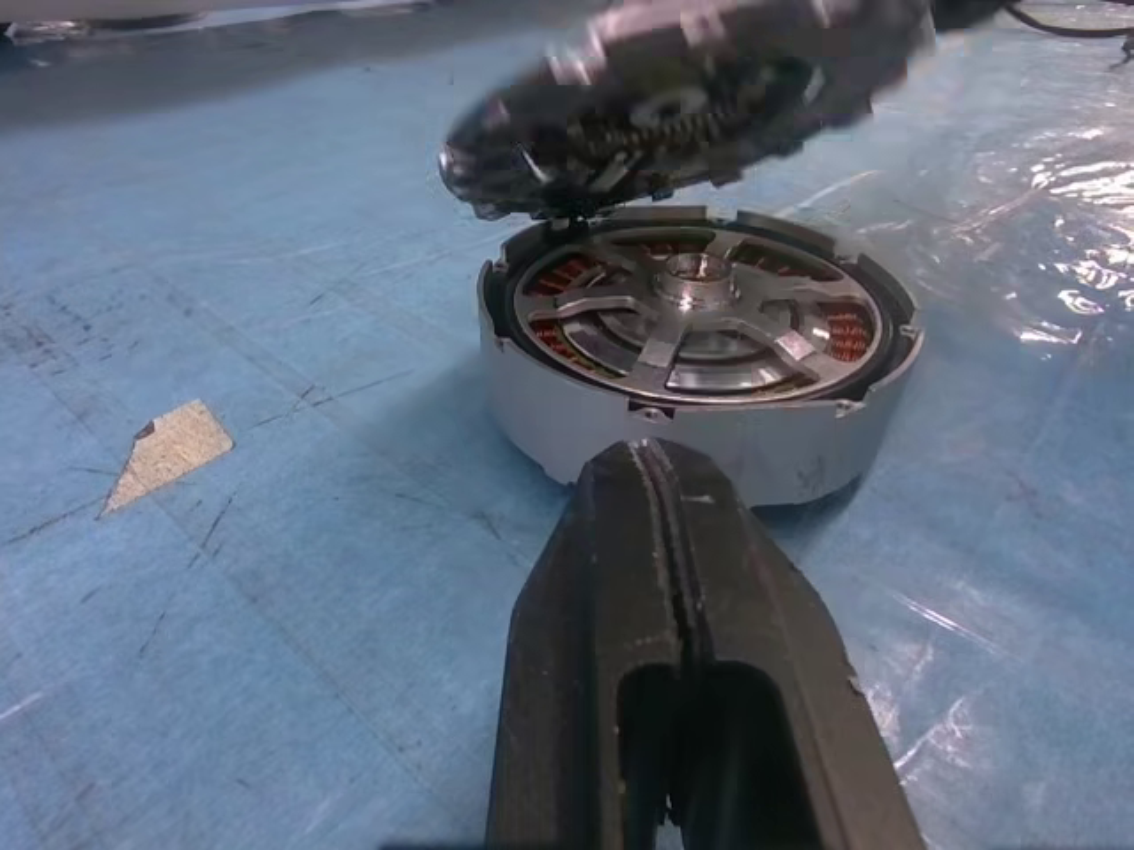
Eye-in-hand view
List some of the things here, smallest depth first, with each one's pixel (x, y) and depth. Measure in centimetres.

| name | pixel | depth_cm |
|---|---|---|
| clear plastic sheet | [298, 641] | 11.7 |
| round metal electric motor | [775, 351] | 13.8 |

